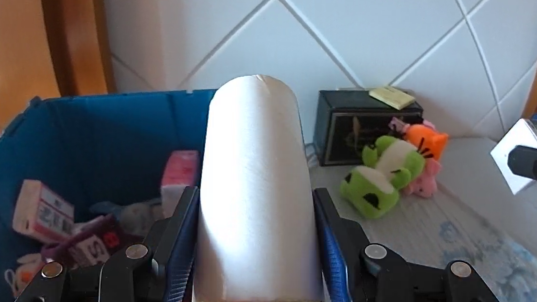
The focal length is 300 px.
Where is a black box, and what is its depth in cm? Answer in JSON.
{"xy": [352, 120], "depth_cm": 72.8}
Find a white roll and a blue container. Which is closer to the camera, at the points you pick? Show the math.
White roll: pixel (258, 267), depth ≈ 8.4 cm
Blue container: pixel (101, 148), depth ≈ 53.1 cm
Depths: 8.4 < 53.1
Closer: white roll
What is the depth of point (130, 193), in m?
0.583
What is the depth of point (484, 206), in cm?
62.6
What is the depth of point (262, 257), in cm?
8.6
